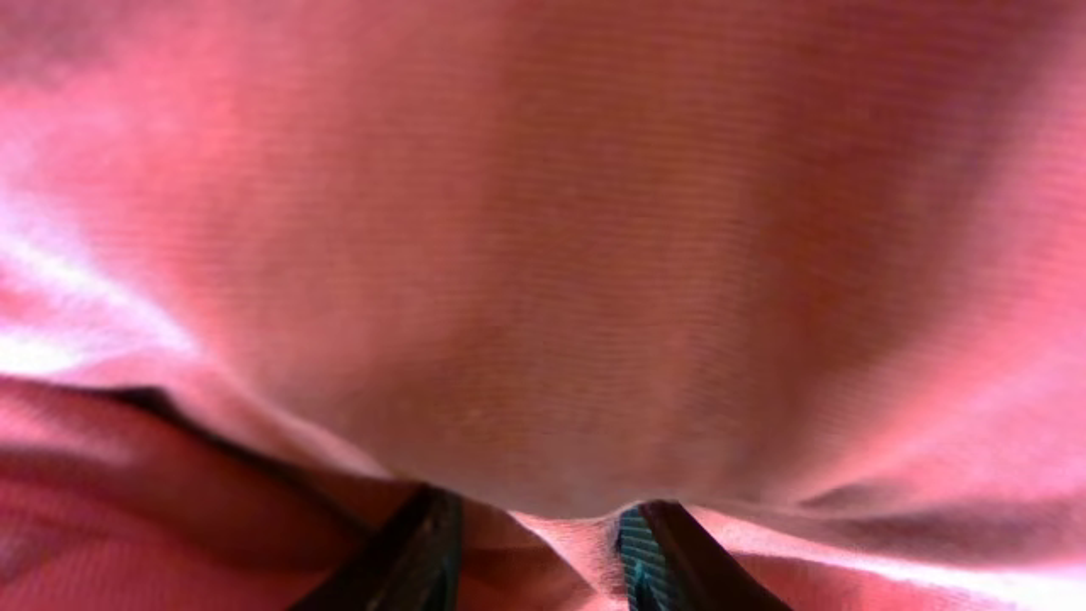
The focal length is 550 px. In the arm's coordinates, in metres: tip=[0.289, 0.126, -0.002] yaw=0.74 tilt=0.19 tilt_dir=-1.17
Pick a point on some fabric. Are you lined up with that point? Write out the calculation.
Fabric: pixel (570, 257)
Where the gripper would land: (536, 505)
Error right in the image ≈ 0.004 m
Error up in the image ≈ 0.049 m
Image right, in the arm's axes = (cos(yaw), sin(yaw)) = (cos(0.74), sin(0.74)) = (0.738, 0.674)
Image up, in the arm's axes = (-sin(yaw), cos(yaw)) = (-0.674, 0.738)
Move = error right × image right + error up × image up = 0.004 × (0.738, 0.674) + 0.049 × (-0.674, 0.738) = (-0.030, 0.039) m
Target = tip + move = (0.289, 0.126) + (-0.030, 0.039) = (0.259, 0.165) m
Distance to move = √((-0.030)² + 0.039²) = 0.049 m
Lined up (within 0.02 m)? 0.049 ≥ 0.02, so no
